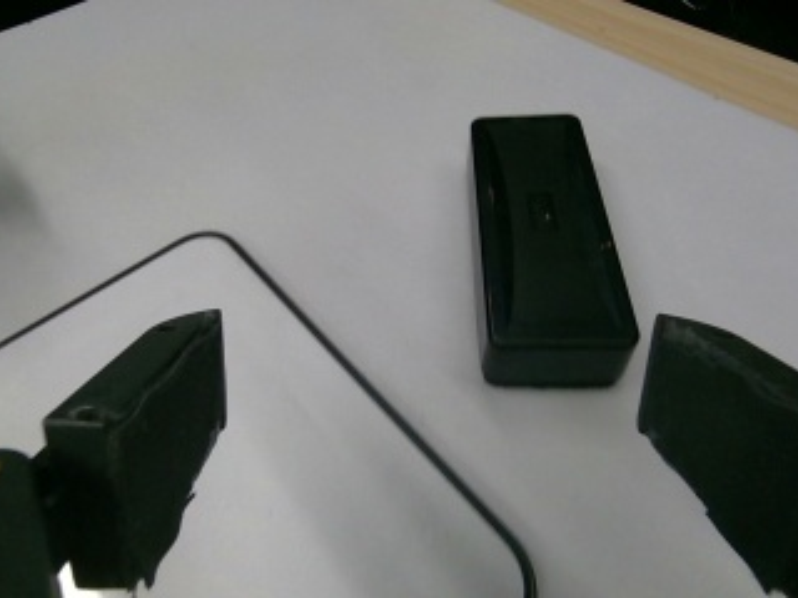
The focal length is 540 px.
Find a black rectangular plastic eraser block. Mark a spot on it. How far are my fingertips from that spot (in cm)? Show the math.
Where the fingertips would meet: at (421, 330), depth ~ 11.2 cm
Black rectangular plastic eraser block: at (547, 245), depth ~ 19.8 cm
Forward = object depth - fingertip depth = 19.8 - 11.2 = 8.6 cm
Right of the fingertips ~ 5.3 cm
Down from the fingertips ~ -2.6 cm
Straight-line distance = sqrt(forward**2 + right**2 + down**2) = sqrt(8.6**2 + 5.3**2 + (-2.6)**2) = 10.4 cm
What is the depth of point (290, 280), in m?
0.236
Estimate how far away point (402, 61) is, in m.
0.335
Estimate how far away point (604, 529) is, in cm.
16.5
